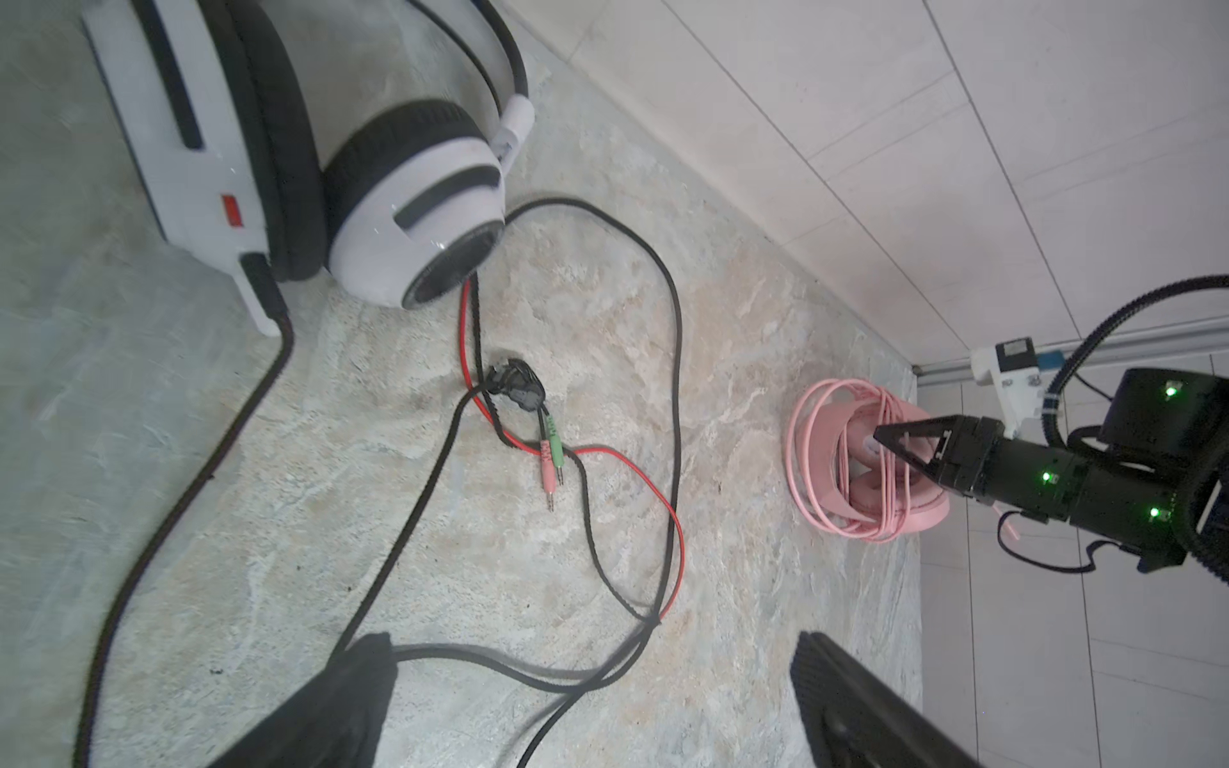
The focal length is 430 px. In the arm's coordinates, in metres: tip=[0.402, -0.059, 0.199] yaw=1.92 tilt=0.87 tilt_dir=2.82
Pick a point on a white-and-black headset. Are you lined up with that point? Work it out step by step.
White-and-black headset: pixel (426, 219)
Spot straight below the gripper: (391, 556)
Error right in the picture ~ -0.016 m (measured in the arm's xy plane; from this camera angle, the point appears right of the landing spot)
Error up in the picture ~ 0.141 m
Picture right, in the arm's axes = (cos(yaw), sin(yaw)) = (cos(1.92), sin(1.92)) = (-0.342, 0.940)
Picture up, in the arm's axes = (-sin(yaw), cos(yaw)) = (-0.940, -0.342)
Move = error right * picture right + error up * picture up = -0.016 * (-0.342, 0.940) + 0.141 * (-0.940, -0.342) = (-0.127, -0.063) m
Goal = tip + move = (0.402, -0.059) + (-0.127, -0.063) = (0.275, -0.122) m
Distance to move = sqrt((-0.127)**2 + (-0.063)**2) = 0.142 m
Lined up (within 0.02 m)? 0.142 >= 0.02, so no
